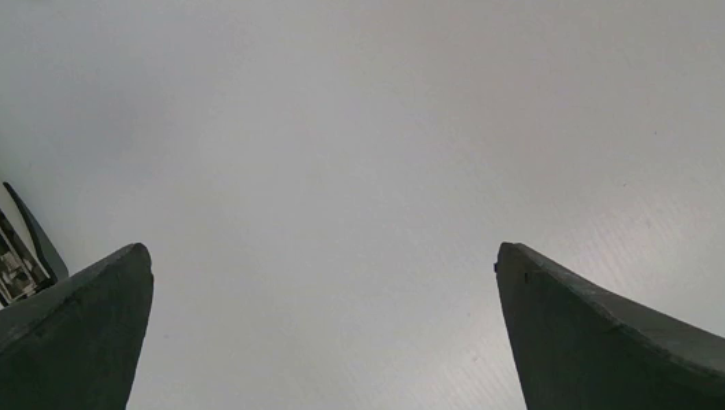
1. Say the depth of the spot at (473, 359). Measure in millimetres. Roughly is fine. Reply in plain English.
Seen from the camera, the spot at (473, 359) lies at a depth of 335 millimetres.
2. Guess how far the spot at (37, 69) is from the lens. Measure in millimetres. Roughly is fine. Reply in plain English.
In this image, the depth of the spot at (37, 69) is roughly 295 millimetres.
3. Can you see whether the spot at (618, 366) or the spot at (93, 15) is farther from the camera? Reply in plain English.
Measured from the camera, the farther of the spot at (618, 366) and the spot at (93, 15) is the spot at (93, 15).
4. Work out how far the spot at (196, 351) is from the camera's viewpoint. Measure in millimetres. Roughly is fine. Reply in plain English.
The camera sees the spot at (196, 351) at a depth of 308 millimetres.
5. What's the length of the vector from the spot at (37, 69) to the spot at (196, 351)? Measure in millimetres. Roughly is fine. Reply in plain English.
The segment joining the spot at (37, 69) and the spot at (196, 351) has a length of 168 millimetres.
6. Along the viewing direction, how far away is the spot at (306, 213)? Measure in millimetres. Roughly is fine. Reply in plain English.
The image puts the spot at (306, 213) at a depth of 319 millimetres.
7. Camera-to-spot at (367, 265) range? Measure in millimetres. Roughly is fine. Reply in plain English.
As far as I can tell, the spot at (367, 265) is 325 millimetres from the camera.
